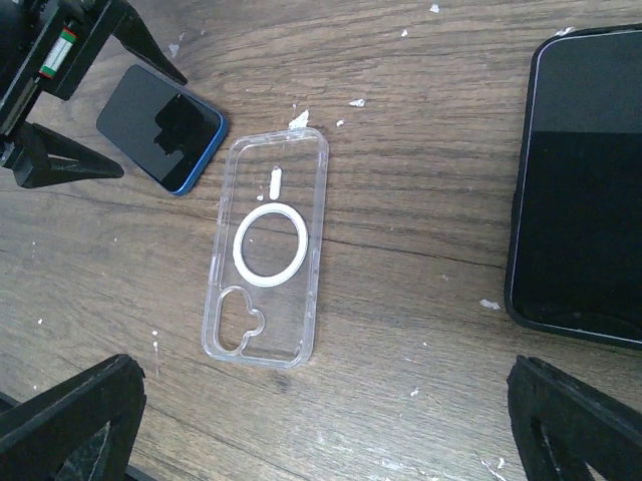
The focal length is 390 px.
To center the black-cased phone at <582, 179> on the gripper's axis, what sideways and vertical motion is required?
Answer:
Right 12.0 cm, up 2.0 cm
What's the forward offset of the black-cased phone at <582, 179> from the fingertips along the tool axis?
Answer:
~10.6 cm
